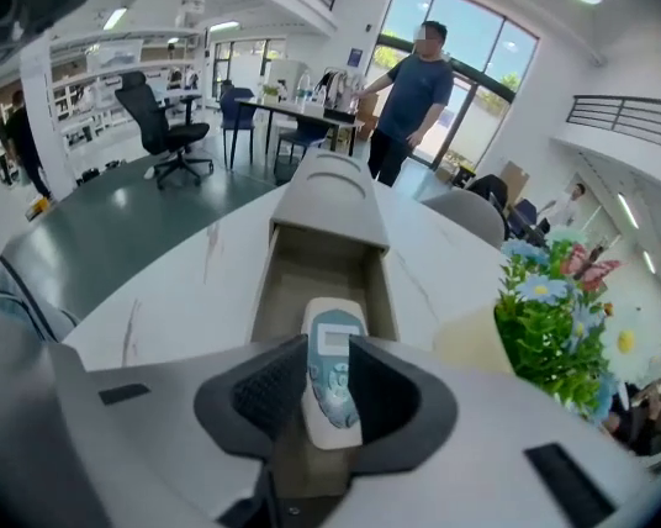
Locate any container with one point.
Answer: (x=312, y=255)
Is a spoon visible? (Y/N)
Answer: N.
